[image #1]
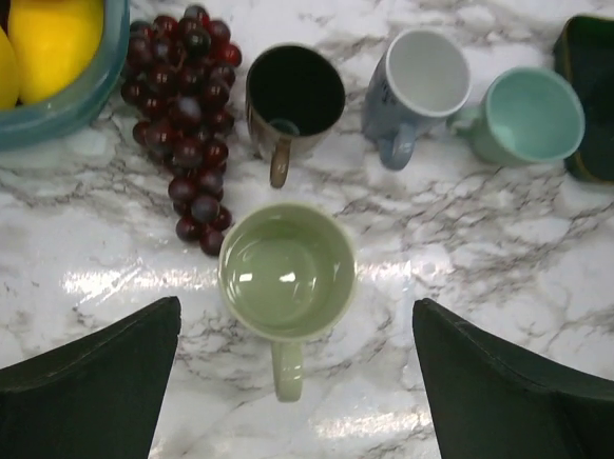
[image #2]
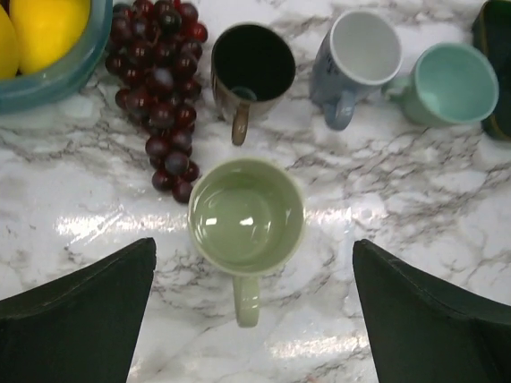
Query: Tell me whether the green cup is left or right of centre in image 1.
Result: right
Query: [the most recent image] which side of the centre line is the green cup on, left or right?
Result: right
